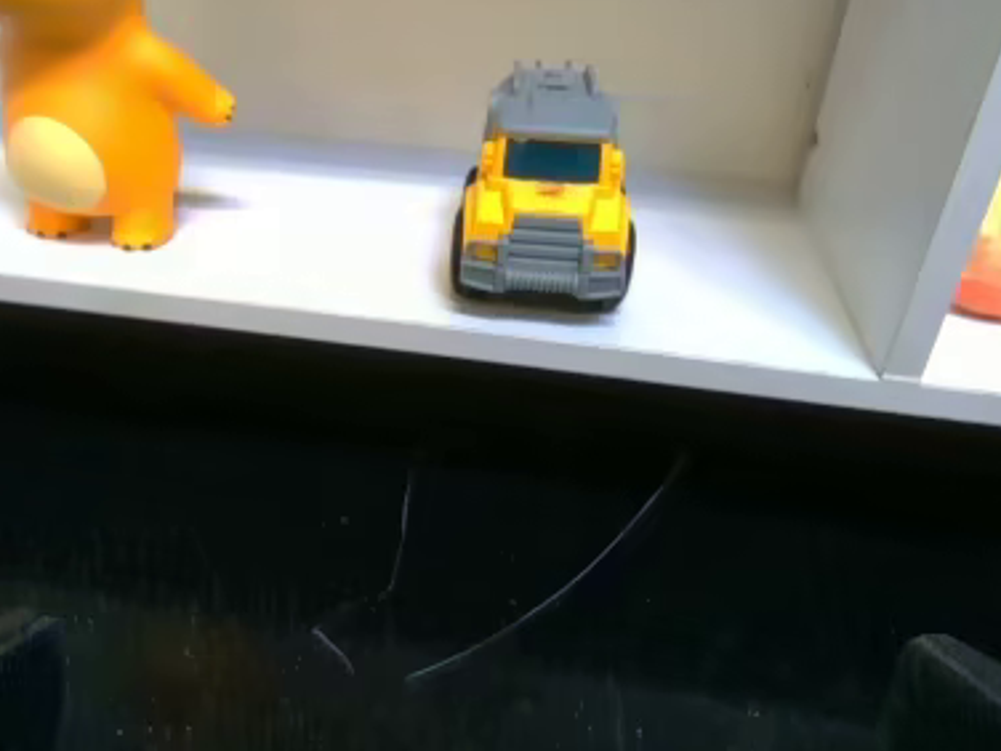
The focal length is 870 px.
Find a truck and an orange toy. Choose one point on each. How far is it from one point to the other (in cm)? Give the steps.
Truck: pixel (549, 185), depth ≈ 28.9 cm
Orange toy: pixel (91, 78), depth ≈ 30.8 cm
Offset across the image ≈ 16.7 cm
Depth offset = 30.8 - 28.9 = 1.9 cm
Distance = sqrt(offset across the image^2 + depth offset^2) = sqrt(16.7^2 + 1.9^2) = 16.8 cm
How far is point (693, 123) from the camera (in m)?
0.439
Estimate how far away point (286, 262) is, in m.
0.341
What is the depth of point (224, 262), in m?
0.339
